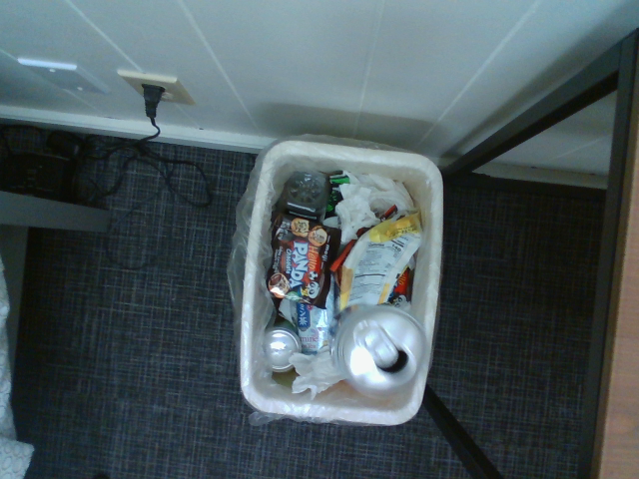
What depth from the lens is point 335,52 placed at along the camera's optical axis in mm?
674

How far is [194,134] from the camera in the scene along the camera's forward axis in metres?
1.188

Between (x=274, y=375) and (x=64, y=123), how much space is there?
2.186ft

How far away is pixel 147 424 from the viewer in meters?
1.248

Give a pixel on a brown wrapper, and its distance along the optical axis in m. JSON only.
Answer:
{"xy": [296, 261], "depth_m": 0.908}

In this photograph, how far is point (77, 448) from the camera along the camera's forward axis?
4.097 ft

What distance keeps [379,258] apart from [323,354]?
17.4cm

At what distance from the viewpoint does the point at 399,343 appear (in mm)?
823

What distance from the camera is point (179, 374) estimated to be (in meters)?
1.248

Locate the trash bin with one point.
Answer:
[262,300]

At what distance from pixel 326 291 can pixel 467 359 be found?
497 mm

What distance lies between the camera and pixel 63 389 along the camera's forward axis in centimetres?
124.7

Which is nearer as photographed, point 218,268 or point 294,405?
point 294,405

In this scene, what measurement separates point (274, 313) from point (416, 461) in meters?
0.535

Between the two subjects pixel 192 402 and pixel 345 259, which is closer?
pixel 345 259

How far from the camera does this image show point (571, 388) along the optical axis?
1279 millimetres

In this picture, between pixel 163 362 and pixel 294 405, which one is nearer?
pixel 294 405

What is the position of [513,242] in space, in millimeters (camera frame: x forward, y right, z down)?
(1277, 405, 19)

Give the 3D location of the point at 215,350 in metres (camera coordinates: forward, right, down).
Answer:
(1.249, -0.217, 0.241)
